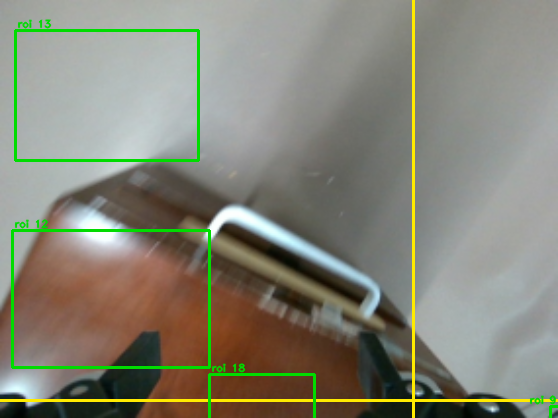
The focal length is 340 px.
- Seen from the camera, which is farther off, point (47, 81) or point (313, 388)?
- point (47, 81)
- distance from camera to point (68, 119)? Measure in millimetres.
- approx. 378 mm
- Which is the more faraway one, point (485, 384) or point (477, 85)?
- point (485, 384)
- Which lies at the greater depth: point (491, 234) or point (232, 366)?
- point (491, 234)
